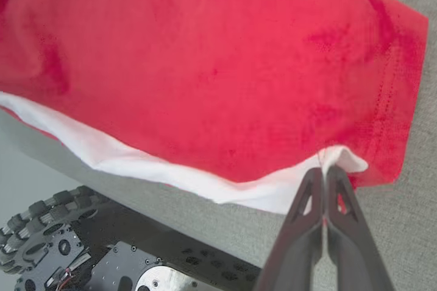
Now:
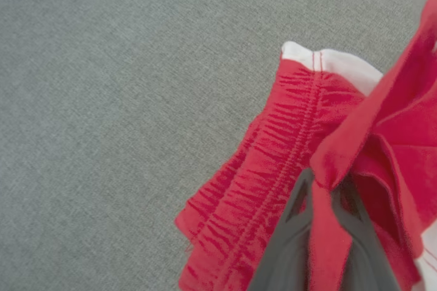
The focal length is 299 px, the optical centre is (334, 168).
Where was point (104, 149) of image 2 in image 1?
out of view
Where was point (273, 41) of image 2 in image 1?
out of view
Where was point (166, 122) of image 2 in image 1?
out of view
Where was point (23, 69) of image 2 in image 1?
out of view
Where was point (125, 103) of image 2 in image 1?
out of view
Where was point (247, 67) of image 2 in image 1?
out of view
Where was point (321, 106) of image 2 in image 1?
out of view
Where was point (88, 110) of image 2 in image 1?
out of view
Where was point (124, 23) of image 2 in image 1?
out of view
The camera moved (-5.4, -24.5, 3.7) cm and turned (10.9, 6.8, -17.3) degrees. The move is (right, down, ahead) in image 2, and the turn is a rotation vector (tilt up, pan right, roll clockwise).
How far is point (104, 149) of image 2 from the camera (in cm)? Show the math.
Same point in image 1: out of view, so can't triangulate
Depth ≈ 17.0 cm
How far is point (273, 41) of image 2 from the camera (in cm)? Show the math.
Same point in image 1: out of view, so can't triangulate
Depth ≈ 18.6 cm
